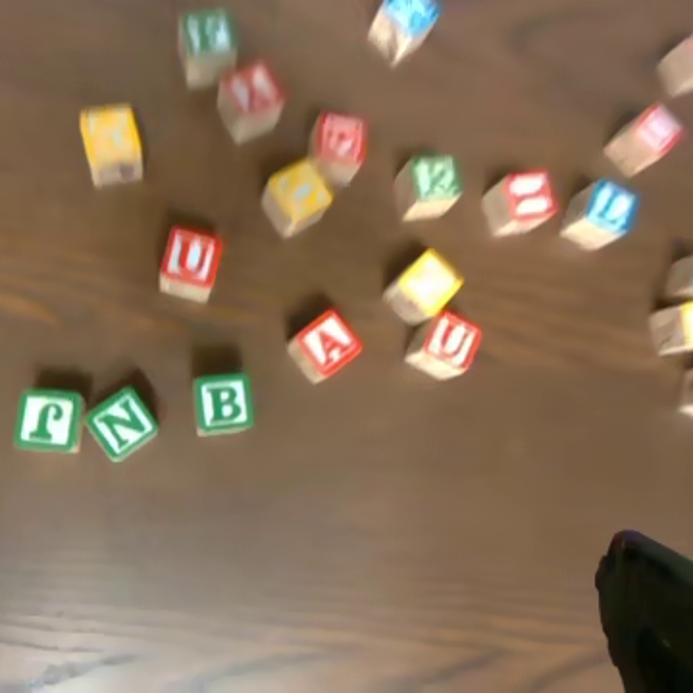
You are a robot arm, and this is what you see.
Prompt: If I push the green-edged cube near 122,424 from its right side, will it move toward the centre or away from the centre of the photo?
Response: Away from the centre

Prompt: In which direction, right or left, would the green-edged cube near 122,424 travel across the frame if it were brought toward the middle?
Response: Right

